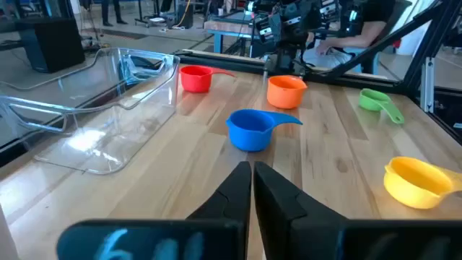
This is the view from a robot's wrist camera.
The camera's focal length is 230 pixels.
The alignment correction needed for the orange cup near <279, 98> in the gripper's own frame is 9 centimeters to the right and 5 centimeters down.
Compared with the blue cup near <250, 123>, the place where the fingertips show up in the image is lower.
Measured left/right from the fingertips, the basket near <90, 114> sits 18 centimeters to the left.
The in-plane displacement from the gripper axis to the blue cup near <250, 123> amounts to 2 centimeters to the right and 7 centimeters down.
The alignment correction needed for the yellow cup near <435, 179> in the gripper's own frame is 27 centimeters to the right and 11 centimeters down.
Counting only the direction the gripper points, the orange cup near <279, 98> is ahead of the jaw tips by 41 centimeters.
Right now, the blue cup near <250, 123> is 32 centimeters from the gripper tips.
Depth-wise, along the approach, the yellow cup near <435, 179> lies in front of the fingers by 18 centimeters.
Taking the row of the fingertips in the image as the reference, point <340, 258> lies below it.
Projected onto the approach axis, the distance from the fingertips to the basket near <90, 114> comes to 17 centimeters.
